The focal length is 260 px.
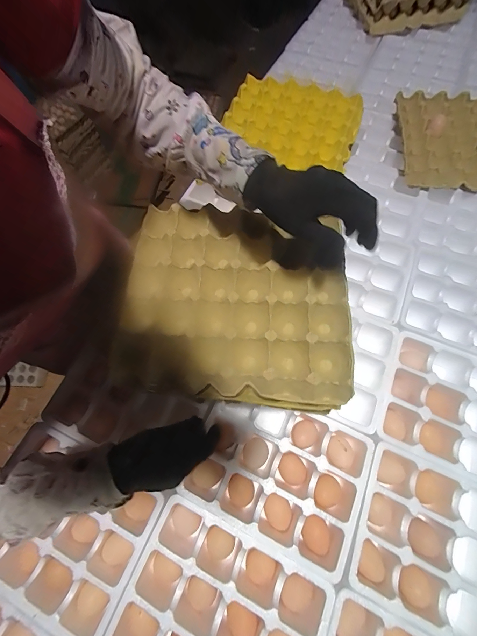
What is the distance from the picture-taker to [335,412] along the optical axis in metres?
0.398

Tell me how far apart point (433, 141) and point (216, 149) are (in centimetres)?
56.2

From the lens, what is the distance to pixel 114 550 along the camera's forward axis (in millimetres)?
378

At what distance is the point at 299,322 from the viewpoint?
351 mm

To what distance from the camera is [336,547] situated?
0.370 m

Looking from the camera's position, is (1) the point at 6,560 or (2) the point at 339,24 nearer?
(1) the point at 6,560

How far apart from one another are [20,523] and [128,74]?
0.448 m

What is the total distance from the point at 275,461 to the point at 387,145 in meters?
0.734

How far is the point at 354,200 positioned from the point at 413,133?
528 mm

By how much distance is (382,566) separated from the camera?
35.8 cm

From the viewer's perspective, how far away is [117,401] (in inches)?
17.21

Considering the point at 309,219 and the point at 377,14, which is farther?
the point at 377,14

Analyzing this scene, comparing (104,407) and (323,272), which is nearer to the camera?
(323,272)

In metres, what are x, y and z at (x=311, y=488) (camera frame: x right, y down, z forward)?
(0.105, 0.246, 0.378)

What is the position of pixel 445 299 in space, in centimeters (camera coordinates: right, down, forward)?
(36.7, -3.3, 46.5)

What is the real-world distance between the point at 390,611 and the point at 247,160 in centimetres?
54.9

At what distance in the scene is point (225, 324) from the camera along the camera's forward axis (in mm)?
370

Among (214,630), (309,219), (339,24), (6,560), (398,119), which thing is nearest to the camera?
(309,219)

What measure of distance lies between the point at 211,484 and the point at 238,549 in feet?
0.293

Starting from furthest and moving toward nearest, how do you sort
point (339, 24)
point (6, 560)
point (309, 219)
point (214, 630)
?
point (339, 24), point (6, 560), point (214, 630), point (309, 219)

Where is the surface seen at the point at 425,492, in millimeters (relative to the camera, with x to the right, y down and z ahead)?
(275, 258, 386)

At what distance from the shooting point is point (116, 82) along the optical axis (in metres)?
0.260

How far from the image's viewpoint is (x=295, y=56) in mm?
793
